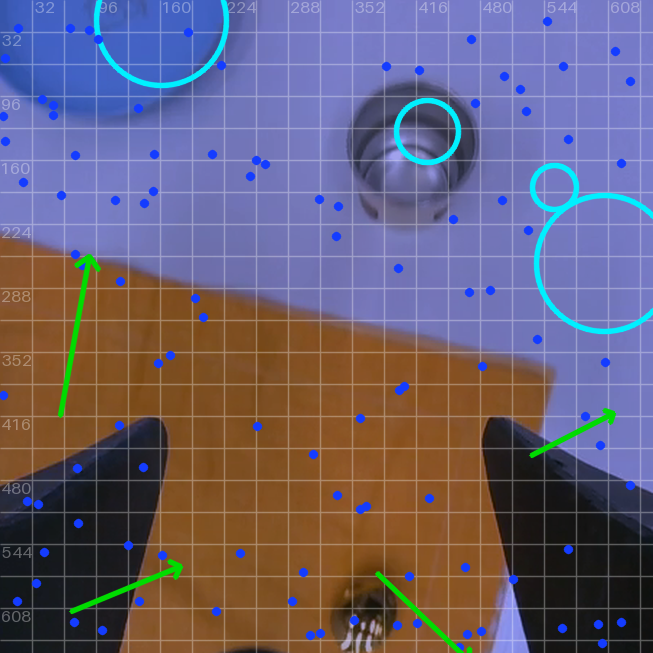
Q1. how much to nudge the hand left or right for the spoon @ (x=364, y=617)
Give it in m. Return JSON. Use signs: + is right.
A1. {"right_m": 0.022}

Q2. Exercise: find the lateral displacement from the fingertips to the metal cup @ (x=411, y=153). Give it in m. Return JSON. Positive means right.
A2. {"right_m": 0.059}

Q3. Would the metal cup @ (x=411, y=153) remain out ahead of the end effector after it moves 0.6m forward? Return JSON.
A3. {"value": false}

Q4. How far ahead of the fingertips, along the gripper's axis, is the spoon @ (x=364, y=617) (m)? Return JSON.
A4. {"value_m": 0.023}

